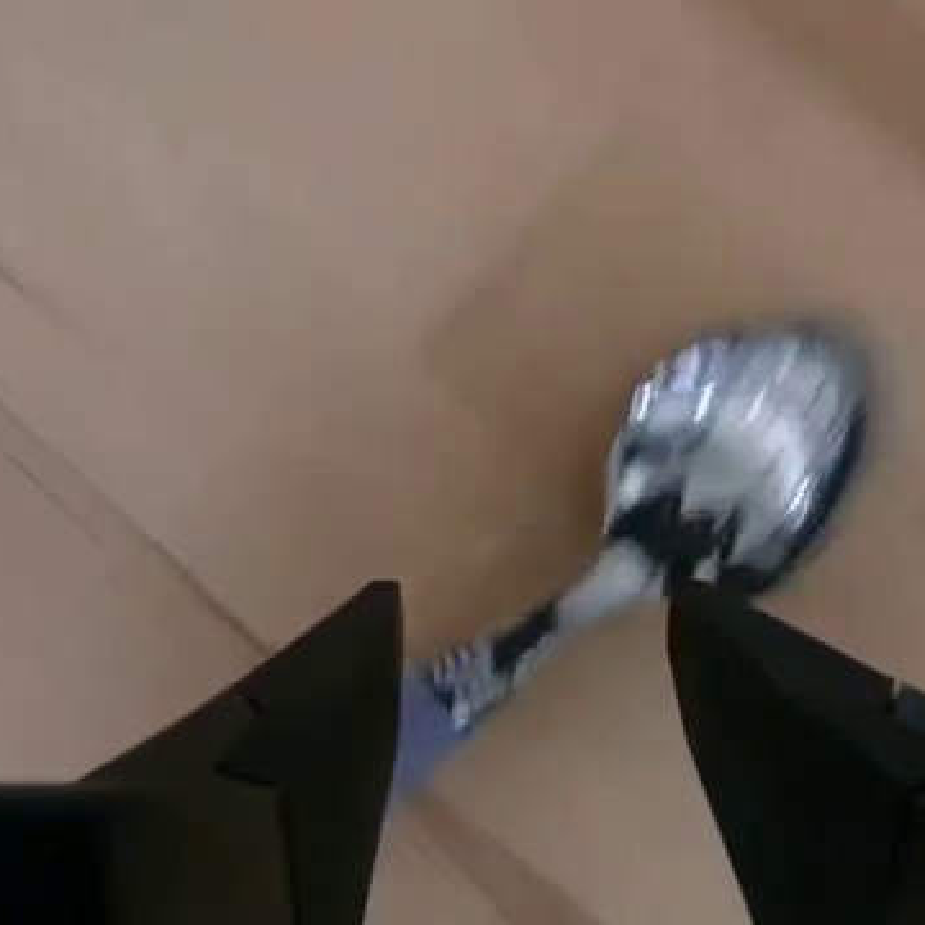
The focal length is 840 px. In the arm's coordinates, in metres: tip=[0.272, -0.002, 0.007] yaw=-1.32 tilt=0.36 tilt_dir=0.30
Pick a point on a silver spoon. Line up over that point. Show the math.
Silver spoon: at (695, 528)
Where the gripper would land: (539, 587)
Gap right in the image ~ 0.022 m
Gap up in the image ~ 0.010 m
Image right, in the arm's axes = (cos(yaw), sin(yaw)) = (cos(-1.32), sin(-1.32)) = (0.248, -0.969)
Image up, in the arm's axes = (-sin(yaw), cos(yaw)) = (0.969, 0.248)
Move = gap right * image right + gap up * image up = 0.022 * (0.248, -0.969) + 0.010 * (0.969, 0.248) = (0.015, -0.019) m
New position = tip + move = (0.272, -0.002) + (0.015, -0.019) = (0.287, -0.021) m
Distance to move = sqrt(0.015**2 + (-0.019)**2) = 0.024 m
Lined up before moving (within 0.02 m)? 0.024 >= 0.02, so no
